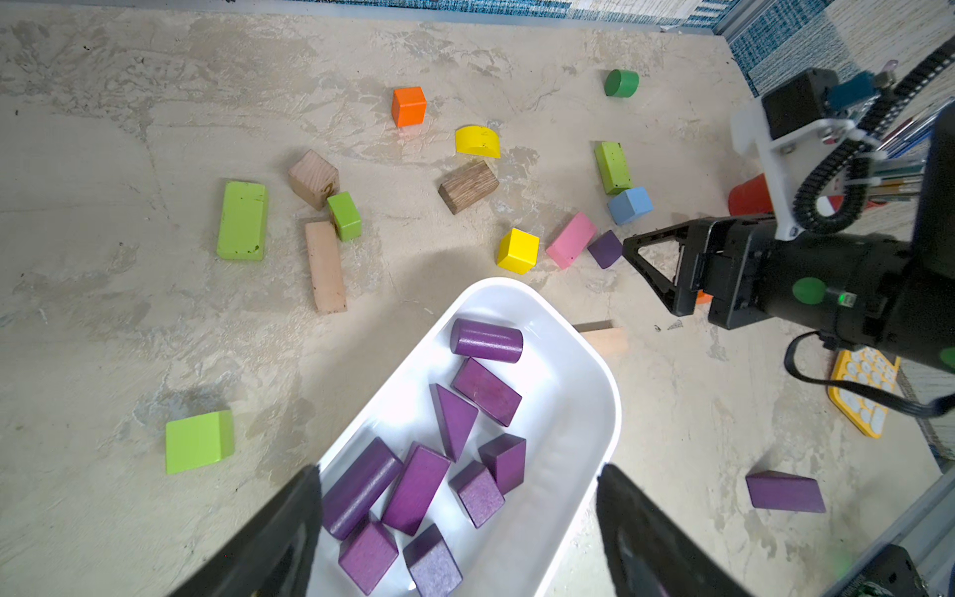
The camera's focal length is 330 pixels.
The left/right displacement of the storage bin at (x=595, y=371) relative to the tool tip is 0.11 m to the right.
Aligning the claw with the block in the gripper frame takes 0.32 m to the right and 0.23 m down.
Aligning the TCP with the purple bricks requires a shift to the right.
For the fingertips to be even with the block, the arm must advance 0.15 m.
